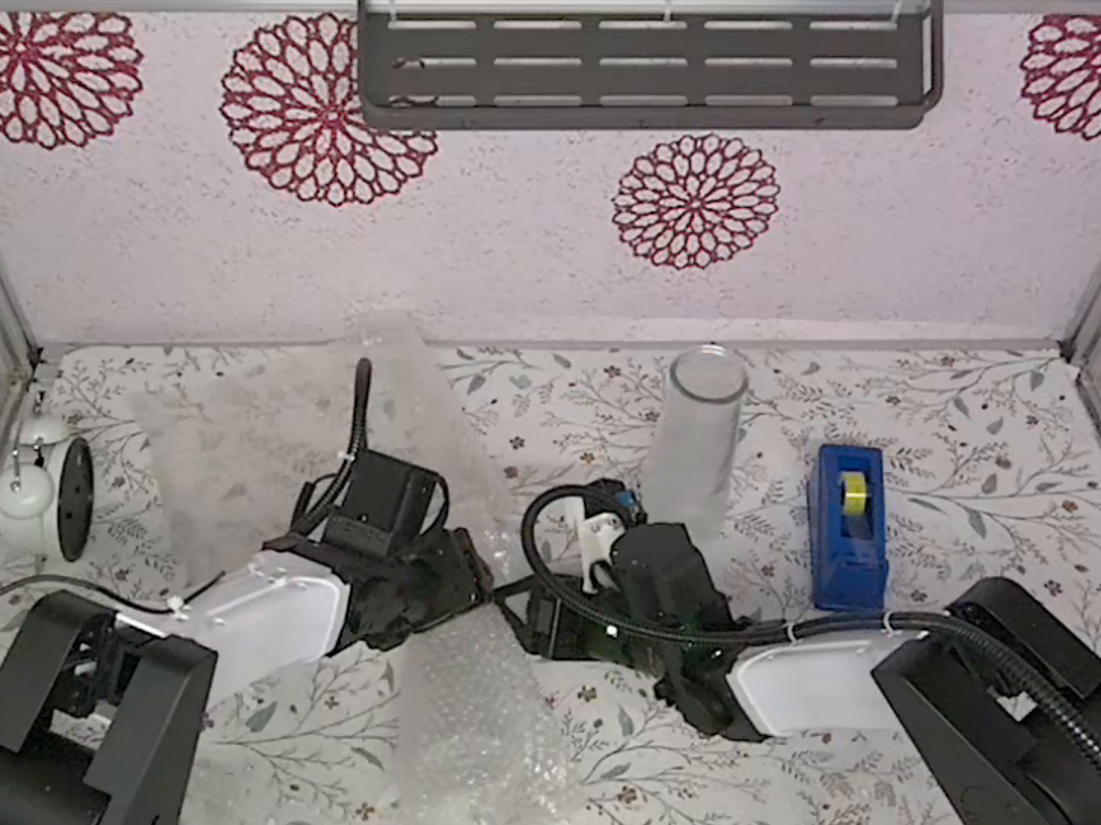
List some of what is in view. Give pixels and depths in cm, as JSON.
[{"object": "blue tape dispenser", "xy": [851, 543], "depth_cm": 101.1}]
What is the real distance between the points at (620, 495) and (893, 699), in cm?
35.8
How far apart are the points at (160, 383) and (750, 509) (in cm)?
63.6
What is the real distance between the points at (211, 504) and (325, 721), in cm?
27.3
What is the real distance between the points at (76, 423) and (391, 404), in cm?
33.0
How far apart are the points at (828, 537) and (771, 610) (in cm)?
8.5
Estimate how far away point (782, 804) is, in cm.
91.7
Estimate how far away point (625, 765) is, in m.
0.934
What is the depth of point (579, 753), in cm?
94.0
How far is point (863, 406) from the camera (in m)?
1.195
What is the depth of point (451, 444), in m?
1.135
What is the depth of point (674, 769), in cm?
93.2
